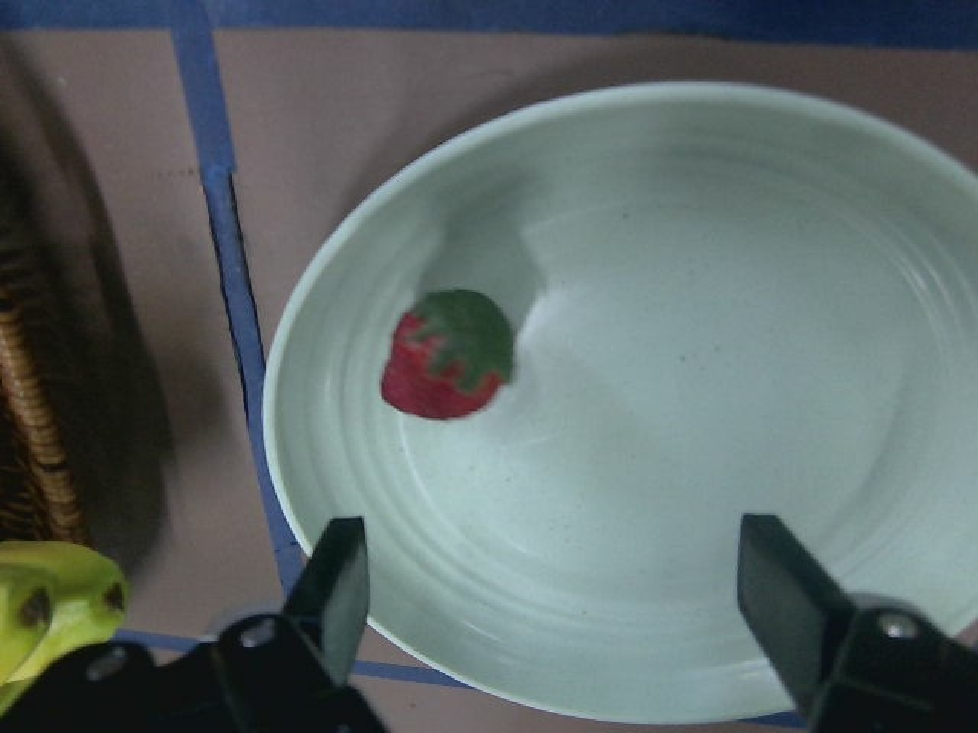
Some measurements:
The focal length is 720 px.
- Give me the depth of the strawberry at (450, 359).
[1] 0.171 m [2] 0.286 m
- 1
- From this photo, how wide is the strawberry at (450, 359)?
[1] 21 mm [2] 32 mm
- 2
